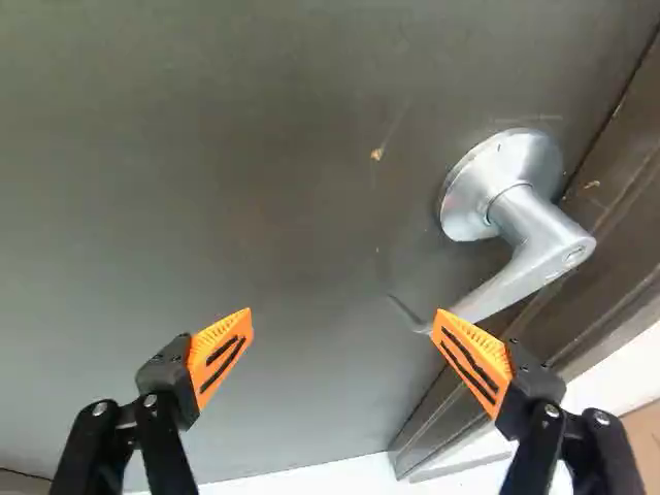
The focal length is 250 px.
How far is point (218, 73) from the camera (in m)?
0.113
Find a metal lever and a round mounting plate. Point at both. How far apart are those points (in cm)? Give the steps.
Metal lever: at (498, 191), depth ≈ 16.0 cm
Round mounting plate: at (514, 157), depth ≈ 15.3 cm
Difference in the image plane ≈ 2.0 cm
Depth difference = 16.0 - 15.3 = 0.7 cm
Distance = sqrt(difference in the image plane^2 + depth difference^2) = sqrt(2.0^2 + 0.7^2) = 2.1 cm
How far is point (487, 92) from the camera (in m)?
0.134
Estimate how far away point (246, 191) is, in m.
0.152
